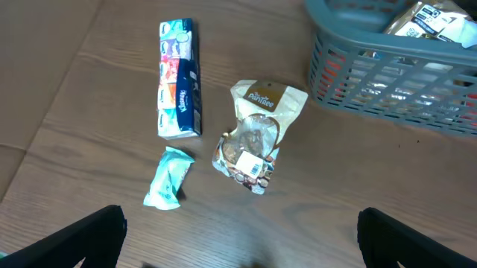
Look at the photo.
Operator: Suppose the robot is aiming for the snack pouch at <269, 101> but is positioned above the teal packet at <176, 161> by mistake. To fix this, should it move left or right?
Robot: right
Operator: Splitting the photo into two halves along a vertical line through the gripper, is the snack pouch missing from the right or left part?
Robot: left
